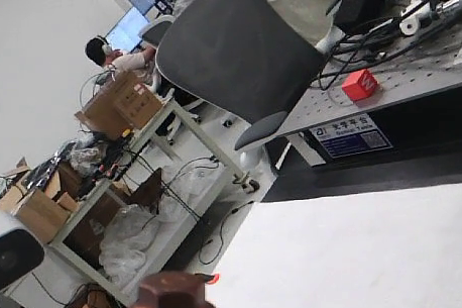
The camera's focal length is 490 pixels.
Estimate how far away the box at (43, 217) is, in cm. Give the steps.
True size ≈ 21.2 cm
Endpoints: (21, 200), (58, 229)
Size in pixels = √((58 - 21)² + (229 - 200)²) = 47 px
Distance = focal length × true size / size in pixels = 490 × 21.2 / 47 = 221.0 cm
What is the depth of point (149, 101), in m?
2.369
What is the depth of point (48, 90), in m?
3.744
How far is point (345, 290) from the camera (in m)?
0.565
